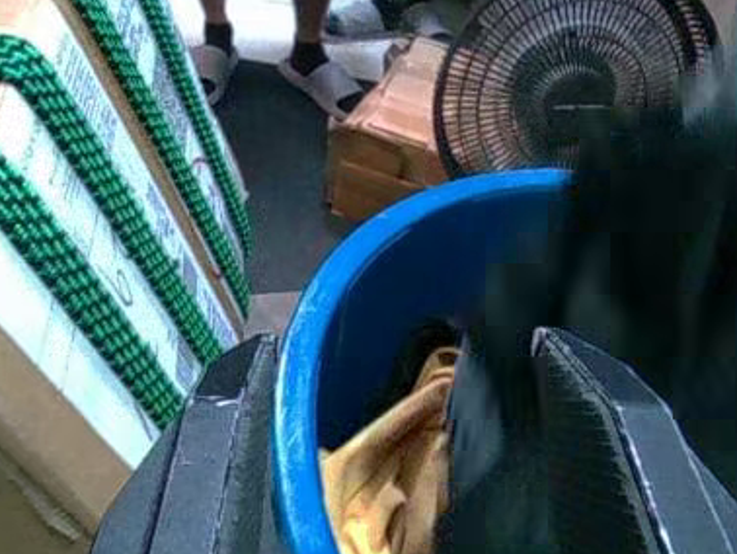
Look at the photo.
What's the length of the vector from the point at 116,164 to the point at 160,451 in inches?
6.2 in

At which pixel can you see a yellow cloth, and how far away, in inches?
387,500, 12.7 in

